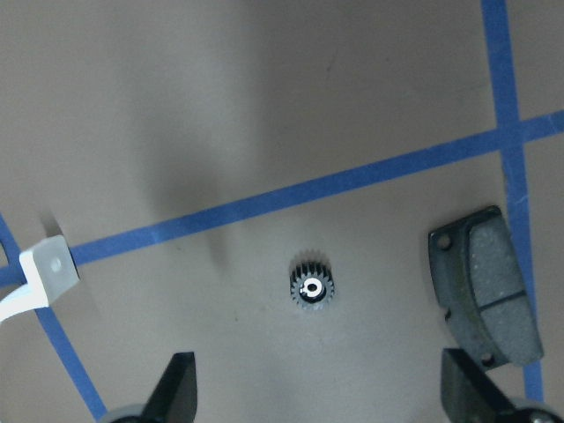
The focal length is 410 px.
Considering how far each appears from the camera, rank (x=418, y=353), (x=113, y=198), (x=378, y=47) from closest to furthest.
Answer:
(x=378, y=47), (x=113, y=198), (x=418, y=353)

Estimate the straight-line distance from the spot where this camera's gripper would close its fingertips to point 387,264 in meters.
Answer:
0.067

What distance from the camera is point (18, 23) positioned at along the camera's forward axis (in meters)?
0.168

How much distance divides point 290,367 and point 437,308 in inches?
3.34

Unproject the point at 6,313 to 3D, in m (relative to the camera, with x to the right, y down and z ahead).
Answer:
(-0.127, 0.046, 0.186)

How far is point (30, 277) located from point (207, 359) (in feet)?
0.320

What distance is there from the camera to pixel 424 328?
217 mm

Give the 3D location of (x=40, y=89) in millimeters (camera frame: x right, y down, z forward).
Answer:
(-106, -54, 177)

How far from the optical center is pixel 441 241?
201 mm

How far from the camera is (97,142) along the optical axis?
0.184 m

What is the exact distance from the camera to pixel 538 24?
0.555 ft

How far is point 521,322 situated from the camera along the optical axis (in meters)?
0.205

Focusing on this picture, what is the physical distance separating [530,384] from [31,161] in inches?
11.27

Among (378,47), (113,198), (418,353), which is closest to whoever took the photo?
(378,47)

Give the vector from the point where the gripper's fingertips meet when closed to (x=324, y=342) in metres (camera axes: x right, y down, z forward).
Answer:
(0.009, 0.012, 0.060)

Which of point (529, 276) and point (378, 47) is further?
point (529, 276)

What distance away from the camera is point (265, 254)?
20.3 centimetres

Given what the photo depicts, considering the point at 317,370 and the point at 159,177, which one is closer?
the point at 159,177

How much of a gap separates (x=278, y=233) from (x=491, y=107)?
0.111 metres

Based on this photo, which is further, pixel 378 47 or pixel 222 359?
pixel 222 359

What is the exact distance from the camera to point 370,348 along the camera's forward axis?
0.221 meters

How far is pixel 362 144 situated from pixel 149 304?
134mm

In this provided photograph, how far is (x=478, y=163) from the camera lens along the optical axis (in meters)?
0.188

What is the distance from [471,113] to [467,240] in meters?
0.058

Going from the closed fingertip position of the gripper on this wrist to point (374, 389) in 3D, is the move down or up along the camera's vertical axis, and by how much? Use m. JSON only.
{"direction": "down", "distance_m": 0.042}

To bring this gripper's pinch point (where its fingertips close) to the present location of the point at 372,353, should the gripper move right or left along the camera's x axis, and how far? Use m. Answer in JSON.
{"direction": "right", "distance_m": 0.035}

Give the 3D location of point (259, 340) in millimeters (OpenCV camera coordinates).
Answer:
(-13, 68, 219)
